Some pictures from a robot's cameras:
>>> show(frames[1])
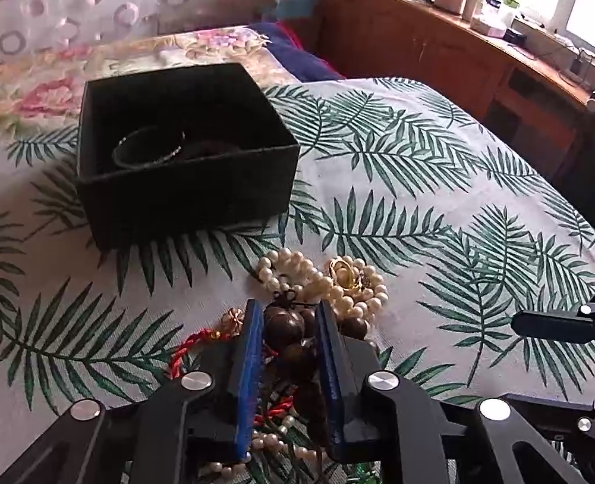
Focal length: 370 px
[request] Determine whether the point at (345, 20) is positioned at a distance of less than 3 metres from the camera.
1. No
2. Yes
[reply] 2.
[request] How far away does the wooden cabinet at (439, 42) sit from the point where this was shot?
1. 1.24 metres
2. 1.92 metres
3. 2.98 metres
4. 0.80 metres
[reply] 1.
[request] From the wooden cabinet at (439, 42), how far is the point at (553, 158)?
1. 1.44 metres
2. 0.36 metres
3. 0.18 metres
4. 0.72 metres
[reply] 4.
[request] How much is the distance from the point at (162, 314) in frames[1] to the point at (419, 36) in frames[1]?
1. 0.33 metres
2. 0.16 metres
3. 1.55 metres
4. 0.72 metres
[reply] 3.
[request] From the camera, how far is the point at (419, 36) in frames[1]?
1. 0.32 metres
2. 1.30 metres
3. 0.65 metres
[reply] 2.
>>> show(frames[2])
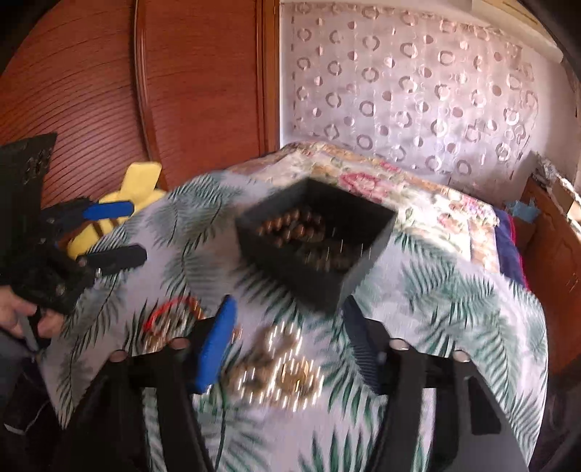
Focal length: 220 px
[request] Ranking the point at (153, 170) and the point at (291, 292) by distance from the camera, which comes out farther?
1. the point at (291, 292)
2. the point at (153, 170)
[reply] 2.
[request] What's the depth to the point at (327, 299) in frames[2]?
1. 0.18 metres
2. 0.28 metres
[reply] 1.
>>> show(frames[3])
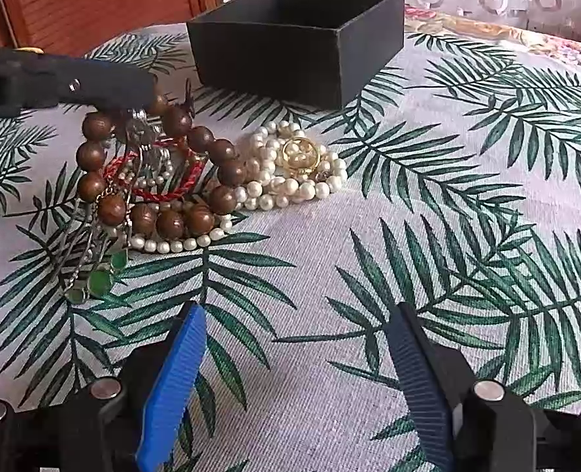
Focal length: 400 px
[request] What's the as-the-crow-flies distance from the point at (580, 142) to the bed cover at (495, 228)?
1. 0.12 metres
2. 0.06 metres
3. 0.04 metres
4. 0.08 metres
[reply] 1.
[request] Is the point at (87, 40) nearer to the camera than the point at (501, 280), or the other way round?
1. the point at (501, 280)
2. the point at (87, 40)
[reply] 1.
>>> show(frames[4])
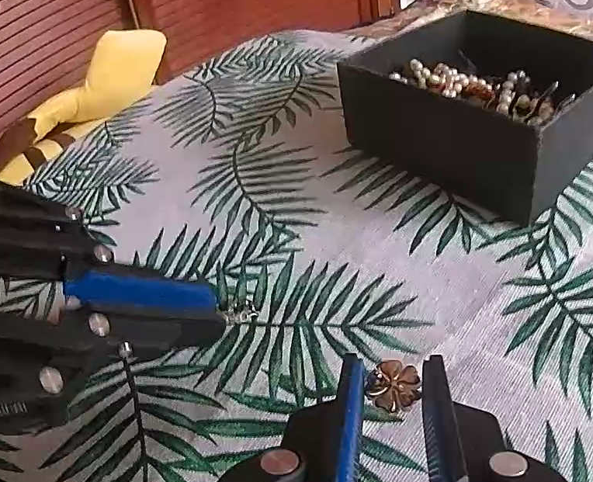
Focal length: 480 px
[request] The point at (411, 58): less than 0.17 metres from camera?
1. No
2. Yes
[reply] 1.
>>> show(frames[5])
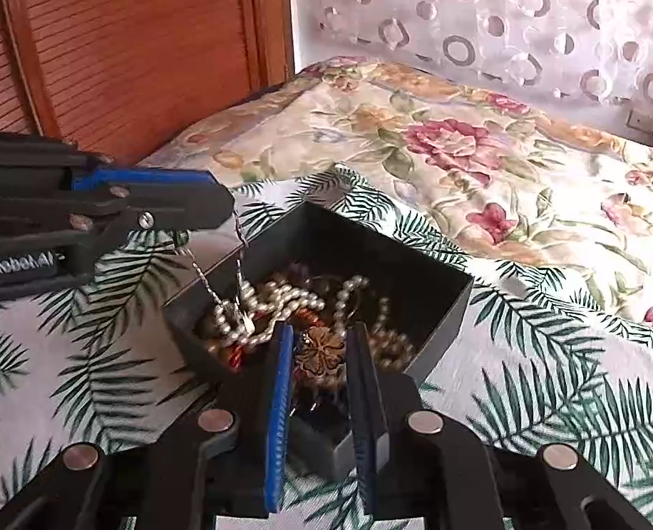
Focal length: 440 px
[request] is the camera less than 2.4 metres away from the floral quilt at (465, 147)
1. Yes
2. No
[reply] 1.
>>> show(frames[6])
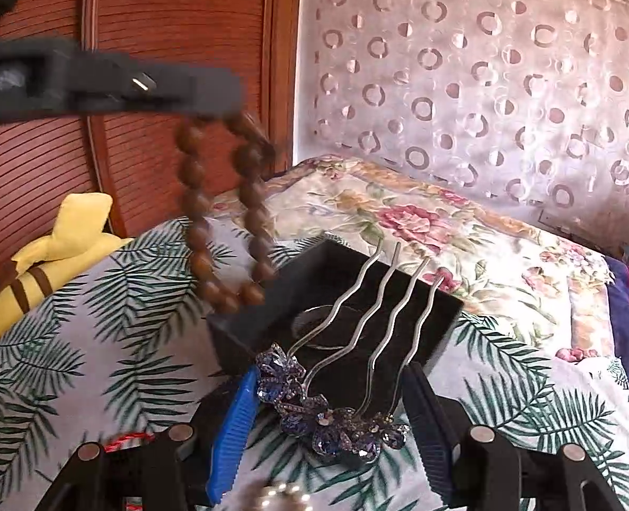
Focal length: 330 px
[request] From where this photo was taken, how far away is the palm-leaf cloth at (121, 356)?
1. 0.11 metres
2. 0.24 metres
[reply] 2.
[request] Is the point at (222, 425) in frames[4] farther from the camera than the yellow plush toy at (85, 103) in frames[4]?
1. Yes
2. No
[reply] 2.
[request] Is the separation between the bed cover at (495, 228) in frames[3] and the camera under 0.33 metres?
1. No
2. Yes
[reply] 2.
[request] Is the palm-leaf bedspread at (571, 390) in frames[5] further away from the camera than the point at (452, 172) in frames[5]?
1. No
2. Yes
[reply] 1.
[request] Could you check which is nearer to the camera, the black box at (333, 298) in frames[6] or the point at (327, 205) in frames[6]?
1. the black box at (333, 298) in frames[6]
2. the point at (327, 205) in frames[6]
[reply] 1.
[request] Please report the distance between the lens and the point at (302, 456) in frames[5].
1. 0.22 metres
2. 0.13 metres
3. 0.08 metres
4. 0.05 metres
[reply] 1.
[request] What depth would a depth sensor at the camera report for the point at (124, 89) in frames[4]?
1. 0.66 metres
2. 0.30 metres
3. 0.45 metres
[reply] 1.
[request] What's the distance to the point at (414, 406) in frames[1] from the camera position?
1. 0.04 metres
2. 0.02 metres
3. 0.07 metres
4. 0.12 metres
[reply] 3.
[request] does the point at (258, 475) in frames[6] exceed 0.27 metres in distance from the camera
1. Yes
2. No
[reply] 2.
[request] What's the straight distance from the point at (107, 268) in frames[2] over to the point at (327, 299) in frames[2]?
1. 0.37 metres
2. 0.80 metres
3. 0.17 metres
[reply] 3.
